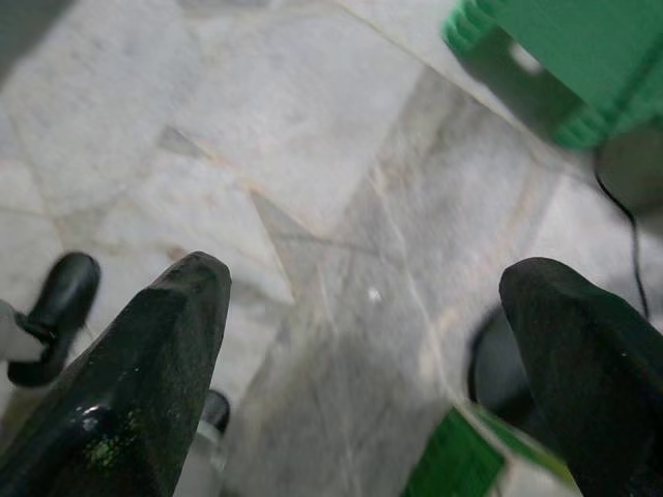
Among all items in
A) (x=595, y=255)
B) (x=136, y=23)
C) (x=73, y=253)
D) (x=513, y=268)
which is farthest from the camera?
(x=595, y=255)

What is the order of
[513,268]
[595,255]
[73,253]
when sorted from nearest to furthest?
1. [513,268]
2. [73,253]
3. [595,255]

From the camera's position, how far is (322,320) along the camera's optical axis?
2.176ft

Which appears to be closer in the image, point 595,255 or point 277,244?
point 277,244

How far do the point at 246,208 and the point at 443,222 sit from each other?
1.074ft

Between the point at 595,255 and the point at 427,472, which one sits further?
the point at 595,255

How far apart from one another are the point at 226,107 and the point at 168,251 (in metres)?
0.25

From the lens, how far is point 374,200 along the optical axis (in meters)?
0.70

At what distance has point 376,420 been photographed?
0.66m

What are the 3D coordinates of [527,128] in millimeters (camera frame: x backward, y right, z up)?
(-760, 352, 209)

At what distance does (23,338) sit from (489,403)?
2.182 ft

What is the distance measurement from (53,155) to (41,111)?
0.07 meters

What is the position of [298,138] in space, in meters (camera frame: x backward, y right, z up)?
(-0.694, -0.056, 0.175)

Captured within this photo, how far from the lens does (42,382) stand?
1.946 ft

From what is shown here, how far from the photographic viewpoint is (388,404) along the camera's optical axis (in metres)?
0.67

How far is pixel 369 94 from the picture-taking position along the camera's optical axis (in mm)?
723

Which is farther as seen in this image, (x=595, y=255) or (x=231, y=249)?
(x=595, y=255)

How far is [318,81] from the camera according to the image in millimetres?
714

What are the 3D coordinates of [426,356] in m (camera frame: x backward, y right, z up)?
(-0.680, 0.151, -0.181)

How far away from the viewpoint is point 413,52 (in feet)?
2.46

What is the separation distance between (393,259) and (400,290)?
0.05 metres

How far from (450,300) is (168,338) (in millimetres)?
671

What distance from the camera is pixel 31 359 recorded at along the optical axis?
567 mm
